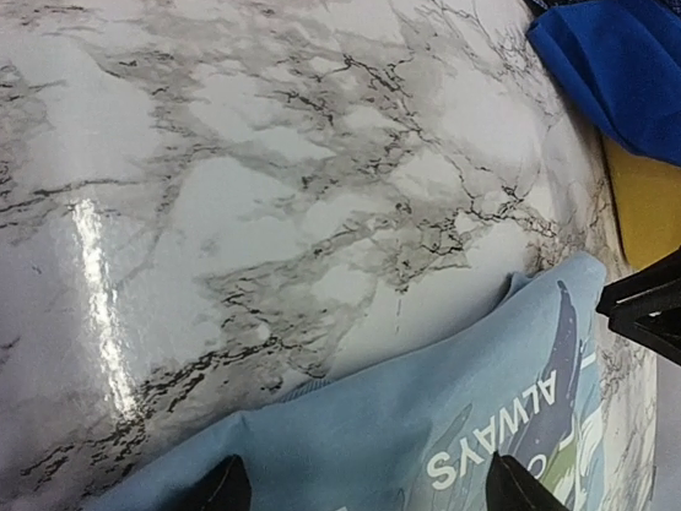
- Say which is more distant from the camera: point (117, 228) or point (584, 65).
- Point (584, 65).
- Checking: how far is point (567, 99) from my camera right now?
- 306mm.
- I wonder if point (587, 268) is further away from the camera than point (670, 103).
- No.
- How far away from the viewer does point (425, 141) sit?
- 168mm.
